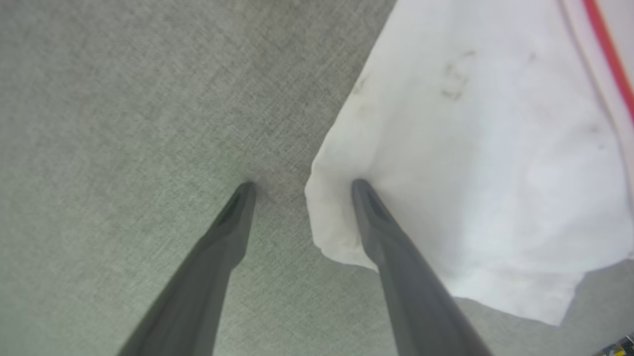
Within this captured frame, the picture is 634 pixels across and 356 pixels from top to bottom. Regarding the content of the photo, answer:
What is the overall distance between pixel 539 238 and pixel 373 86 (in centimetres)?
9.0

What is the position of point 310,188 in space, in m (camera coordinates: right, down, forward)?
(-0.003, 0.004, 0.098)

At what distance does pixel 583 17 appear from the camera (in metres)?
0.071

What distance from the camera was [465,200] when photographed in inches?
3.76

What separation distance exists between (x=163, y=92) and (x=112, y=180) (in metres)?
0.049

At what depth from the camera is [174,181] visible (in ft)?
0.334

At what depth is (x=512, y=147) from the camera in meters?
0.086

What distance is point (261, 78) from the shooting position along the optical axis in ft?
0.278

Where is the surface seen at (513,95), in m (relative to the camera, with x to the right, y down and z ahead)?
(0.067, -0.028, 0.081)

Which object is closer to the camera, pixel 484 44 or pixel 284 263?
pixel 484 44

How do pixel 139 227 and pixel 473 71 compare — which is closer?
pixel 473 71

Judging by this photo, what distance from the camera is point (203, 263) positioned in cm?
7.1

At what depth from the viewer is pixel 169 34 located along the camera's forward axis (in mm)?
82

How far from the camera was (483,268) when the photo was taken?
0.347ft

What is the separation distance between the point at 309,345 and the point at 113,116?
0.143 metres

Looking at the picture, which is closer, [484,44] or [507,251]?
[484,44]

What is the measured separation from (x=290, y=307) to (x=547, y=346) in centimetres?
15.1

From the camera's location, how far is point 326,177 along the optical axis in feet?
0.315

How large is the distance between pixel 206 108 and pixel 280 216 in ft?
0.168

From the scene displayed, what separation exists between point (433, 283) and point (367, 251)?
0.025 meters

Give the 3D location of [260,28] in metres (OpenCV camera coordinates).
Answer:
(-0.019, -0.049, 0.079)
